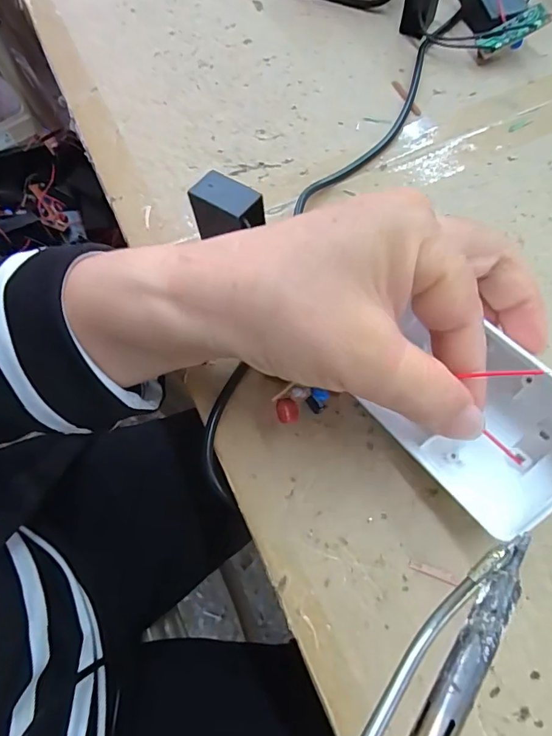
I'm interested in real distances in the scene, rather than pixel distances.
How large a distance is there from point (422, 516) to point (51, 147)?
59.5 cm

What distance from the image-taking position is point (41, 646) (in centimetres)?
26.5

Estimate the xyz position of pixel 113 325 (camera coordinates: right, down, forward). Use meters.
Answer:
(-0.057, -0.015, 0.159)

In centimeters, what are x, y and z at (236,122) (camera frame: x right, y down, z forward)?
(-2.4, -15.4, 28.1)

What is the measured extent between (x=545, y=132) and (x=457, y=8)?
0.438ft

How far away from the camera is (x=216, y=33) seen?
0.32 metres

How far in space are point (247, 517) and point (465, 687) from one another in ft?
0.35

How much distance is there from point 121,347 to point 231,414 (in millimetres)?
57

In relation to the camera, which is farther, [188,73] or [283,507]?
[188,73]

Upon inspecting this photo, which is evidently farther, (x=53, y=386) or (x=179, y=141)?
(x=179, y=141)

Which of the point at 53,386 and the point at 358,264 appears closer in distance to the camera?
the point at 358,264

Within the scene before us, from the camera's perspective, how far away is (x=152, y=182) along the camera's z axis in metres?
0.26

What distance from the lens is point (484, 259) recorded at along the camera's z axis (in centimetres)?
15.8

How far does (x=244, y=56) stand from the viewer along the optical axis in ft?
1.02

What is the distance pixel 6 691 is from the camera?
24.1cm

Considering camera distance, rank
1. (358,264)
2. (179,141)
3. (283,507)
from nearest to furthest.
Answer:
(358,264) → (283,507) → (179,141)

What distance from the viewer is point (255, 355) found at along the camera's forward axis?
0.14 m

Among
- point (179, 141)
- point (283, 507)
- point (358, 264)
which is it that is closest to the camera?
point (358, 264)

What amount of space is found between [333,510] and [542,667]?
9.2 centimetres

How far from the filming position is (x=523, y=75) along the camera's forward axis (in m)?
0.28

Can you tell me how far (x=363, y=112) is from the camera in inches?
10.96

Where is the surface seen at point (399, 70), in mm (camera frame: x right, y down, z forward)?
(83, -199, 295)

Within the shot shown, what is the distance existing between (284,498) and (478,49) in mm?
317
